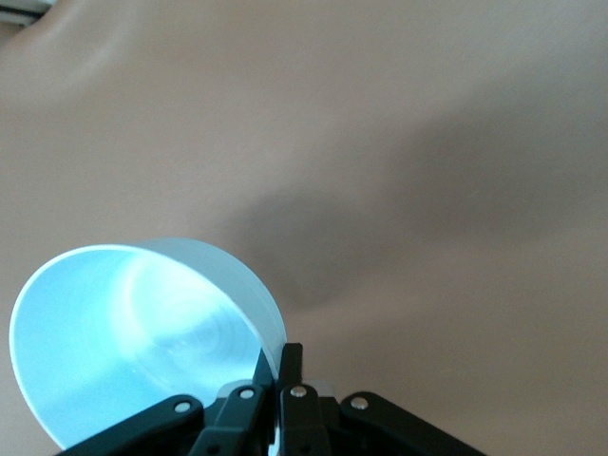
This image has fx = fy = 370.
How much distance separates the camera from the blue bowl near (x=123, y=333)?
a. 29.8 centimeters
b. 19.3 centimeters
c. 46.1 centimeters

b

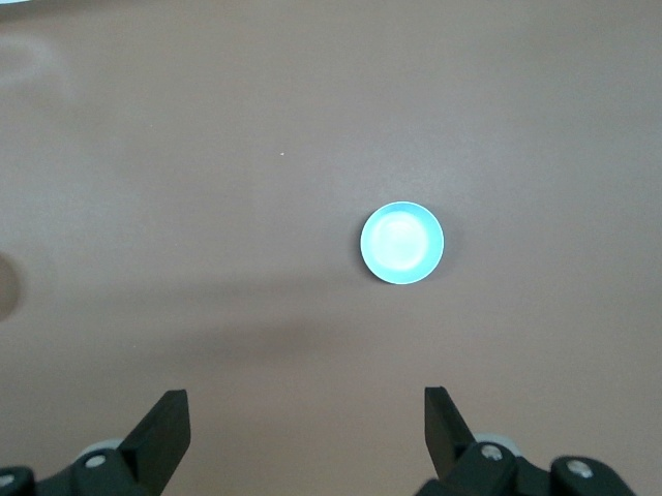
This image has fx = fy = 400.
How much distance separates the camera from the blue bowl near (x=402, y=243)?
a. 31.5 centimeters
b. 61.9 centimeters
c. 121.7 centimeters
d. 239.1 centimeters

b

